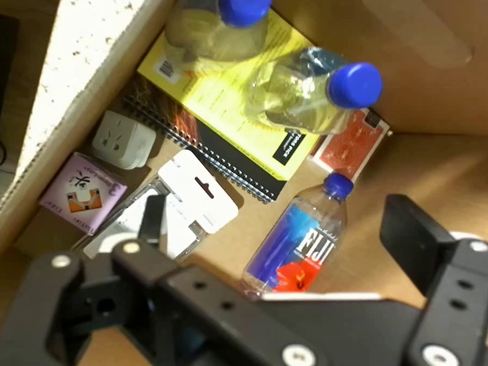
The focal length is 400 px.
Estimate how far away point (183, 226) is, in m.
0.452
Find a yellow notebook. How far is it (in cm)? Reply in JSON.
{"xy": [228, 100], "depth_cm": 42.3}
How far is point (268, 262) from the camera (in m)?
0.460
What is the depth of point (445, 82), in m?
0.331
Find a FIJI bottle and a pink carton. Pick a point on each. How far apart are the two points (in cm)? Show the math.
FIJI bottle: at (295, 241), depth: about 45.0 cm
Pink carton: at (84, 192), depth: about 38.9 cm
Difference in the image plane: about 22.8 cm
Depth difference = 45.0 - 38.9 = 6.1 cm
Straight-line distance = sqrt(difference in the image plane^2 + depth difference^2) = sqrt(22.8^2 + 6.1^2) = 23.6 cm
